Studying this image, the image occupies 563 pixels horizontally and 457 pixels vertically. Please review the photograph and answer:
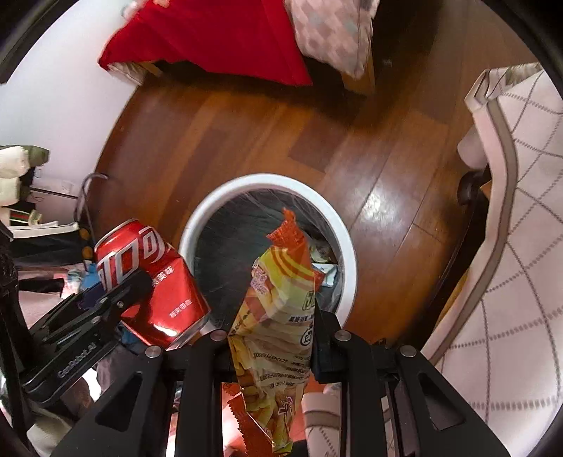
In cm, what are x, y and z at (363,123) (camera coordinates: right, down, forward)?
(21.7, -30.0, 47.6)

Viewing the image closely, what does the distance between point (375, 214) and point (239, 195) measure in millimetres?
317

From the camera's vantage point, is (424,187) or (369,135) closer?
(424,187)

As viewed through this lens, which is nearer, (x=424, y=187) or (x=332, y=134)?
(x=424, y=187)

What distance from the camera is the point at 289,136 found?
1.816 feet

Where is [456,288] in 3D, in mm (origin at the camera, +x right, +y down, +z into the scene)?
(227, 64, 205)

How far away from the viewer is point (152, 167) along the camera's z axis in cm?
80.2

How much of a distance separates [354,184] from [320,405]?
1.473 feet

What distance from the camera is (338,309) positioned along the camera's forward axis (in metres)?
0.216

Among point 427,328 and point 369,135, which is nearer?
point 427,328

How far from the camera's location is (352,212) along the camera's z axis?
0.476m

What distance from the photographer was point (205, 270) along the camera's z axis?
332 millimetres

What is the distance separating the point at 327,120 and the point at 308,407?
2.033ft

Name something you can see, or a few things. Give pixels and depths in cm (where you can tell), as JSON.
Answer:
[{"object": "can", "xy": [170, 296]}, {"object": "bin", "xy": [267, 182], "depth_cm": 25.6}, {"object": "checked cloth", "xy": [520, 246]}]

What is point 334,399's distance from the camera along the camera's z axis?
21.6 cm

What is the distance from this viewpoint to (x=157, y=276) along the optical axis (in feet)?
0.611

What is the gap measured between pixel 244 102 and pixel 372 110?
42.2 cm

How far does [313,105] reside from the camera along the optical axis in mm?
533
